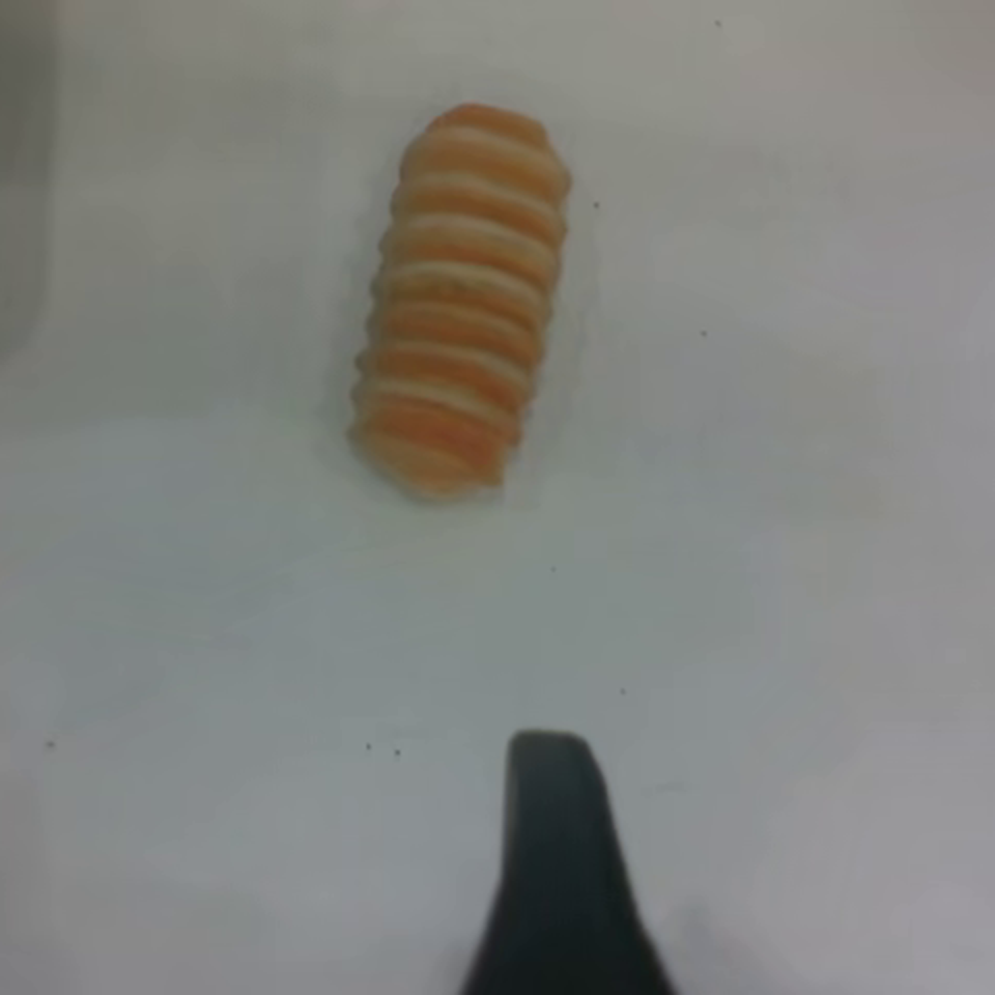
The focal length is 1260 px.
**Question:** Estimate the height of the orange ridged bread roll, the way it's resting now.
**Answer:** Approx. 42 millimetres

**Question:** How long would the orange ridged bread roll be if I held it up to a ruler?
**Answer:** Approx. 145 millimetres

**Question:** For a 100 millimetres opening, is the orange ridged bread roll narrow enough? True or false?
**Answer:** True

